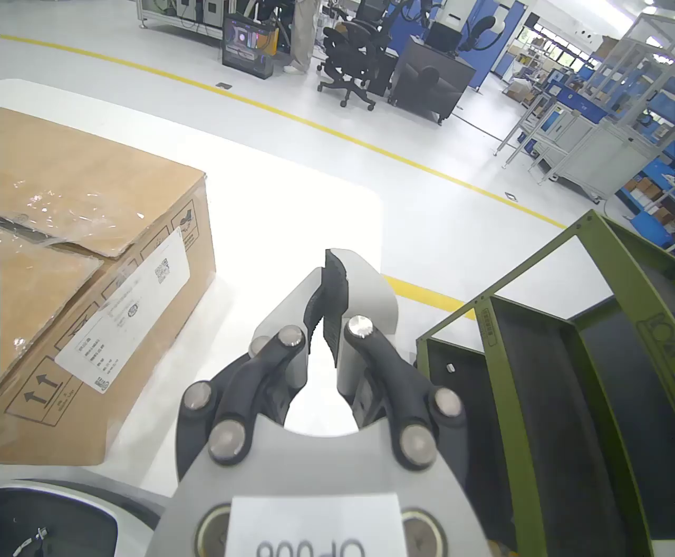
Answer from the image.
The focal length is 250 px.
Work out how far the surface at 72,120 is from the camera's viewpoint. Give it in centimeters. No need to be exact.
47 cm
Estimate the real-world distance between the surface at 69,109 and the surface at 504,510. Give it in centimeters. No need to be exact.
149 cm
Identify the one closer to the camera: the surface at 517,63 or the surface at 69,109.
The surface at 69,109
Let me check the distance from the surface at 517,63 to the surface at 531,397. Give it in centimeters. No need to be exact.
714 cm
